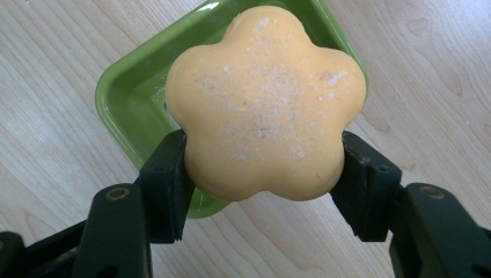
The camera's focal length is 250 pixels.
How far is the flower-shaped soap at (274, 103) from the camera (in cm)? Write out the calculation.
True span ≈ 5.8 cm
Opposite edges: (167, 103), (363, 103)
Span in pixels = 363 − 167 = 196 px
Depth = focal length × true span ÷ span in pixels = 250 × 5.8 ÷ 196 = 7.4 cm
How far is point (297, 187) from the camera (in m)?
0.072
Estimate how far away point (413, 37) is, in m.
0.168
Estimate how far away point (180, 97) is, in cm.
6.9
